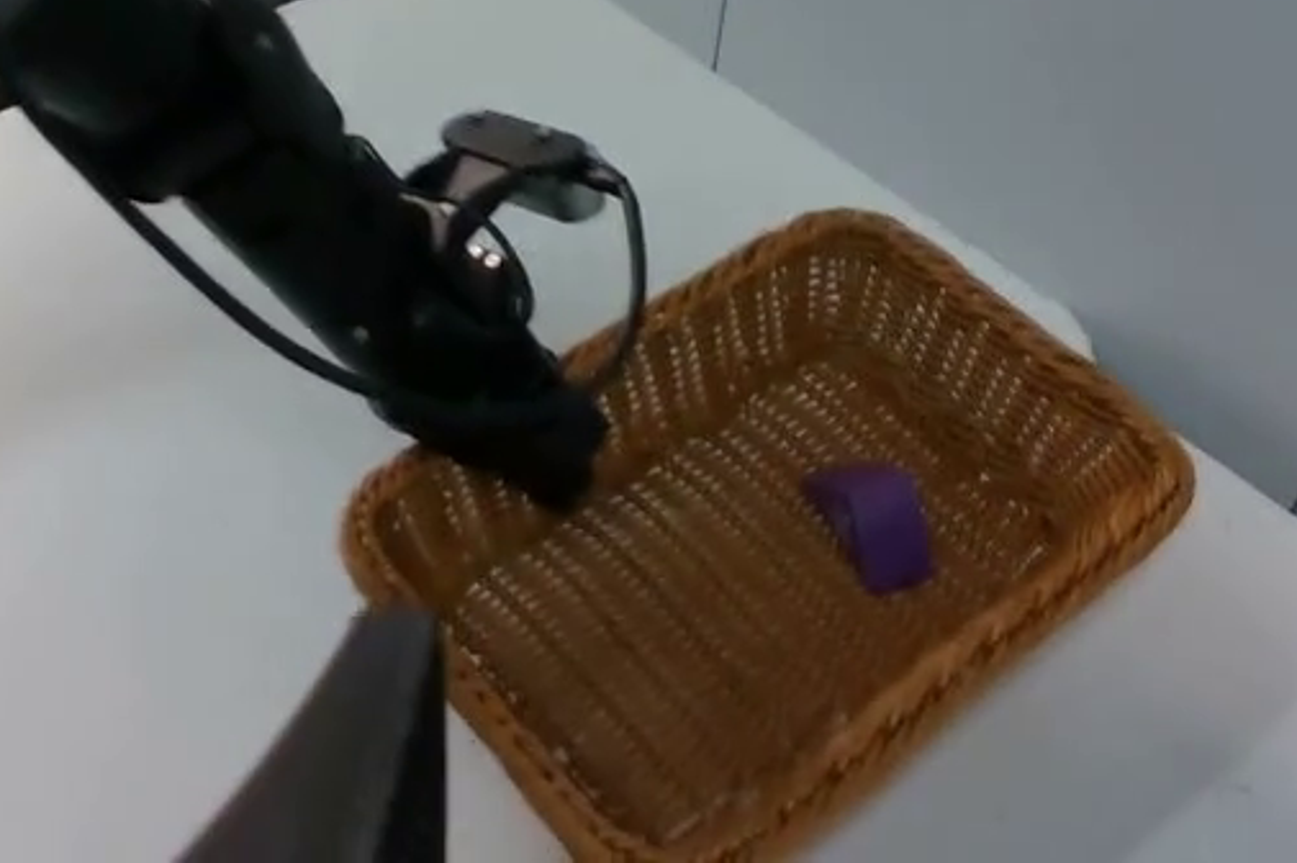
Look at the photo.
Panning which way, right or left, would be a mistake if you want the basket seen at [1031, 399] centred in the shot?
Answer: left
After spinning the image half a turn, is the basket seen at [1031, 399] on the left-hand side?
Answer: yes
